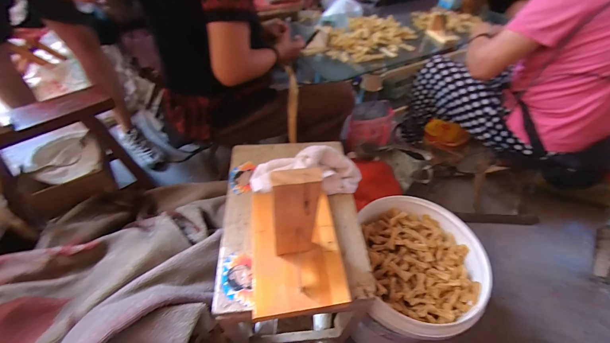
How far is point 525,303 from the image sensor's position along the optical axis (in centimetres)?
81.1

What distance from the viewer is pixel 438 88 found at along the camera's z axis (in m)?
0.964

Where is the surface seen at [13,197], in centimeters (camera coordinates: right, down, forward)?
(-74.7, 6.6, 69.6)

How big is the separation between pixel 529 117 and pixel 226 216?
870 millimetres

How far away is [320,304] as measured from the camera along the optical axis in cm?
39.3

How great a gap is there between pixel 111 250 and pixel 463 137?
139.2 centimetres

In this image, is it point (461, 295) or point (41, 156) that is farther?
point (41, 156)

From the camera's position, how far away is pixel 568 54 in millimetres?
651

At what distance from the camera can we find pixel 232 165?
0.591 m

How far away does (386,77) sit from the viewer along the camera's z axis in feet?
3.430

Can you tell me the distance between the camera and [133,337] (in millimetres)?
502

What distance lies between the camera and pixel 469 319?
1.668 feet

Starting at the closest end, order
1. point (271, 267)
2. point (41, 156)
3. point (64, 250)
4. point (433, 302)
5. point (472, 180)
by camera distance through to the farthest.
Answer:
point (271, 267) → point (433, 302) → point (64, 250) → point (41, 156) → point (472, 180)

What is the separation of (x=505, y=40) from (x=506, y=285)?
2.341ft

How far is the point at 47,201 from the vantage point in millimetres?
782

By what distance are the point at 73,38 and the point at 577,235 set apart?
1834mm

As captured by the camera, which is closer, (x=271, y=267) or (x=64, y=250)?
(x=271, y=267)

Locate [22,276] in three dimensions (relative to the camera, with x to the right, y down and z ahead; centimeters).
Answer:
(-62.6, 23.2, 60.2)

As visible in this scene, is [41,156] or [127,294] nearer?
[127,294]

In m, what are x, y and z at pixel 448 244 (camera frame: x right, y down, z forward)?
(0.341, 0.173, 0.644)

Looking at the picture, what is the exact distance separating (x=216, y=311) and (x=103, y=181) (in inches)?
30.91

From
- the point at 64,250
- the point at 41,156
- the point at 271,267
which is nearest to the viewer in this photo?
the point at 271,267

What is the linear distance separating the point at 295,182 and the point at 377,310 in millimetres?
379
